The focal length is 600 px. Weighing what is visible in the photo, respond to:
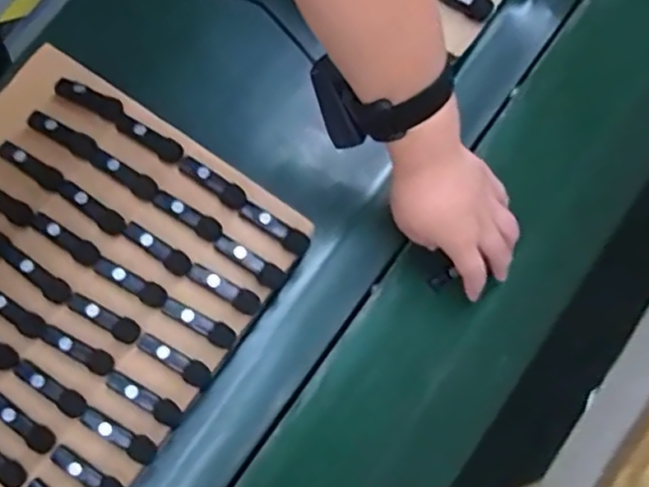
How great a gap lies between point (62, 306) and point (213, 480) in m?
0.207

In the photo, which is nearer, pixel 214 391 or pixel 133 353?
pixel 133 353

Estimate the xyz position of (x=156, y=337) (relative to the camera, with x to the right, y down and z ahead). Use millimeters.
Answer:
(-137, 76, 472)

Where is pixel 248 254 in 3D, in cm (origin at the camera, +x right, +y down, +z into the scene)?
(-6.5, 0.9, 50.3)

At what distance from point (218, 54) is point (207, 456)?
15.64 inches

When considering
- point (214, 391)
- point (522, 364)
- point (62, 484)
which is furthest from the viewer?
point (522, 364)

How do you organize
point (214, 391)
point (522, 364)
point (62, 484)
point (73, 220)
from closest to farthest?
point (62, 484)
point (73, 220)
point (214, 391)
point (522, 364)

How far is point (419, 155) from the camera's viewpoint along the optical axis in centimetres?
46.2

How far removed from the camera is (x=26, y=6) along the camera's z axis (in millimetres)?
1318

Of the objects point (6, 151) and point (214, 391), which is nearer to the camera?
point (6, 151)

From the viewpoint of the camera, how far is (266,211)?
1.673 feet

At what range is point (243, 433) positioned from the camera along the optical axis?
1.782 ft

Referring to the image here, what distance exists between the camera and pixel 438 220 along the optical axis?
50.4 cm

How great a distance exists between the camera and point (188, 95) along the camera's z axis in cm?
62.7

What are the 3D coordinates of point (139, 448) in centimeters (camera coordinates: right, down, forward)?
(-14.5, 16.1, 44.8)

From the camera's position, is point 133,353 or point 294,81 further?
point 294,81

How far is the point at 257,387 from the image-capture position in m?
0.563

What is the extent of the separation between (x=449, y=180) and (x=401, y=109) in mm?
69

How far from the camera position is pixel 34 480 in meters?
0.428

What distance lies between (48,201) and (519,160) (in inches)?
21.55

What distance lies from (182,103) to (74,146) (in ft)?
0.506

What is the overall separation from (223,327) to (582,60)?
1.735 feet

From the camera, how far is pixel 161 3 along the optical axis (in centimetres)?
61.3
